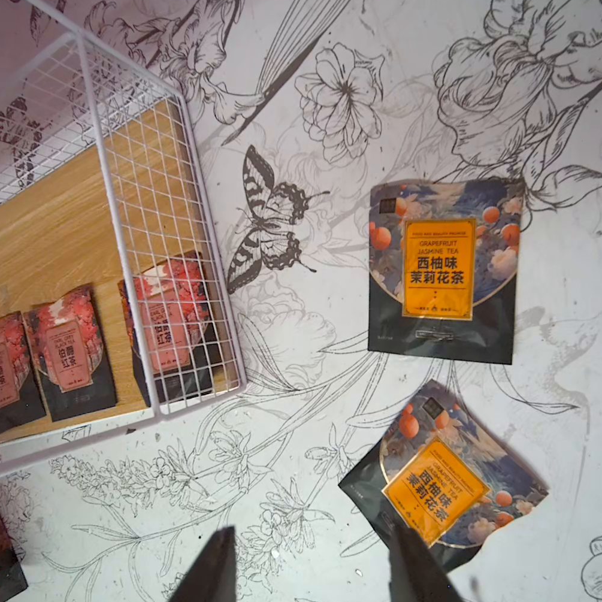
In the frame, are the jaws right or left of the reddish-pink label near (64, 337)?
Right.
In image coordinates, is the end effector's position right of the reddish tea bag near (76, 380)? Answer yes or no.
Yes.
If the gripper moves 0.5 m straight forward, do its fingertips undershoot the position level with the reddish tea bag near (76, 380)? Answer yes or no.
No.
